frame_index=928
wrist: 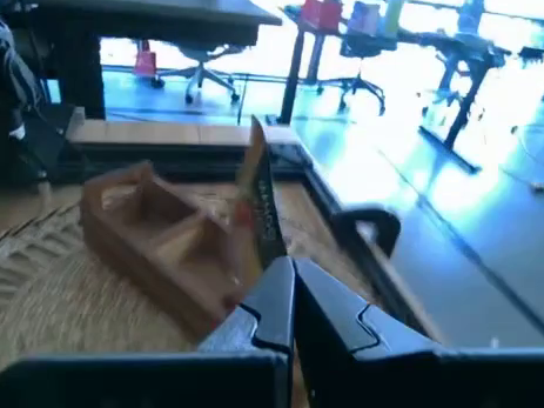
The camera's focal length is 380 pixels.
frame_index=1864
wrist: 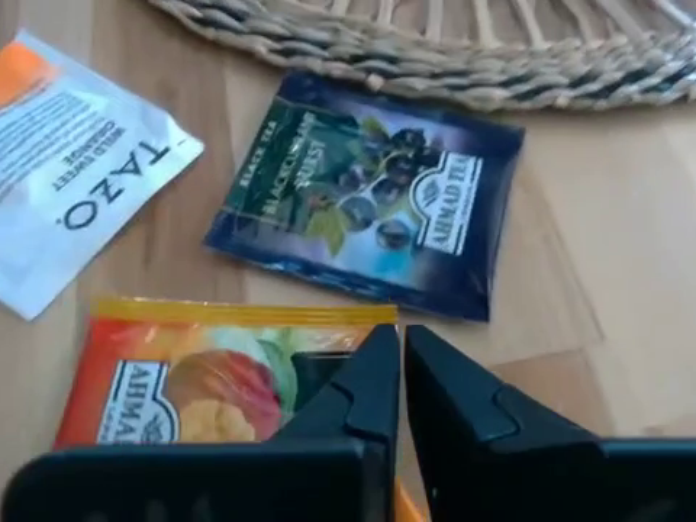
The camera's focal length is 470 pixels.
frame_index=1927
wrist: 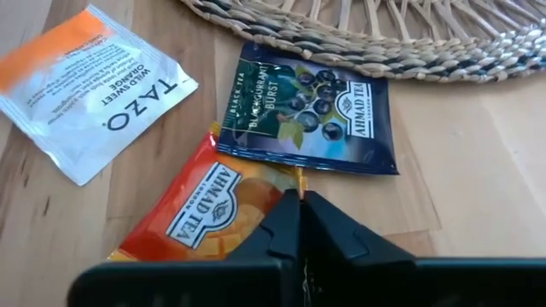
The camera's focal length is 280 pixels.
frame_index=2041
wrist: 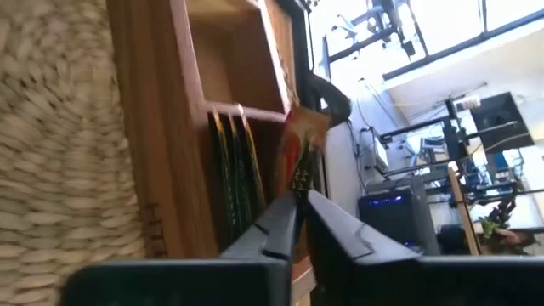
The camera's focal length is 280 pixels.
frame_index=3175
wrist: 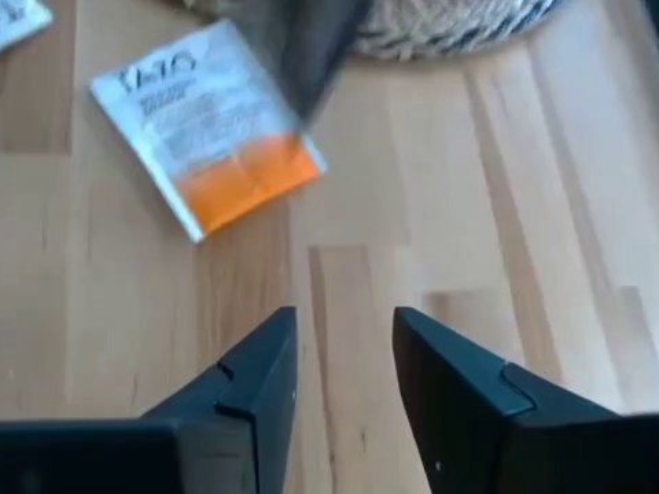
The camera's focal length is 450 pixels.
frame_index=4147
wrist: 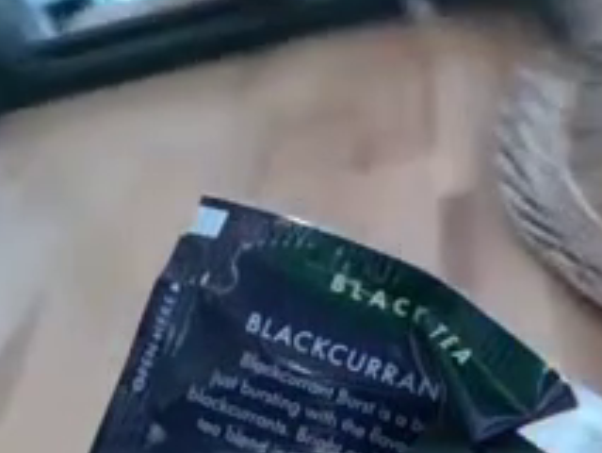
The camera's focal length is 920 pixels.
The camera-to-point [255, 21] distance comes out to 2.1 feet.
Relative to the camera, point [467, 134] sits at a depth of 1.5 feet.
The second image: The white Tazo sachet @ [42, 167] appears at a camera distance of 0.4 feet.
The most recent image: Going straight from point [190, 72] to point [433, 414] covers 1.8 feet.
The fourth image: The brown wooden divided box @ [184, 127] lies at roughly 0.4 feet from the camera.
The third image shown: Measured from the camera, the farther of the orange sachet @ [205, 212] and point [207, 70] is point [207, 70].
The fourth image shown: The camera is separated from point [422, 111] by 14.9 feet.
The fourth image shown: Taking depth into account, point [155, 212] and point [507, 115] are 10.5 feet apart.
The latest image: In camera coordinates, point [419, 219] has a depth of 1.3 feet.
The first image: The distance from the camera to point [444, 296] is 5.4 feet.
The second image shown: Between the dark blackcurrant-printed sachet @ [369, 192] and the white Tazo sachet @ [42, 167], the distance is 0.3 feet.
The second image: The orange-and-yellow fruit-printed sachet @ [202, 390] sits 0.4 feet from the camera.
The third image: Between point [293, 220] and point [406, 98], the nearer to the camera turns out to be point [293, 220].
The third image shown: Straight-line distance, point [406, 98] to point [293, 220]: 0.3 feet.
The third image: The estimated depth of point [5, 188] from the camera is 0.4 feet.
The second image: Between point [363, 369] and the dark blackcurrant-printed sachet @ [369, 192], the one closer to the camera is point [363, 369].
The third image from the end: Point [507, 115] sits 8.1 feet from the camera.
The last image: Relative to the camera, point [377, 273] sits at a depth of 0.4 feet.
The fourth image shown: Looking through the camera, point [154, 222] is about 0.4 feet away.
